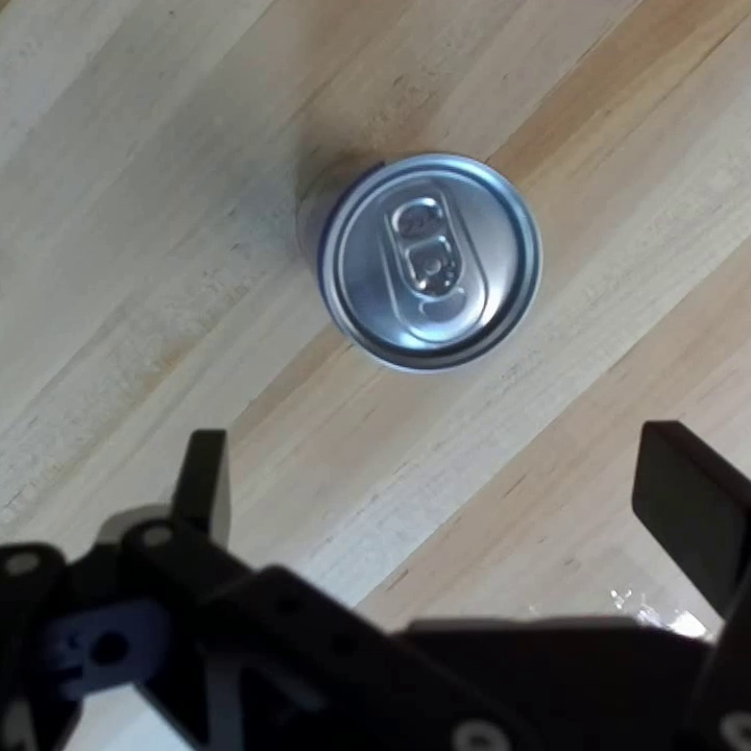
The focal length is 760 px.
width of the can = 5 cm
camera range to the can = 18 cm
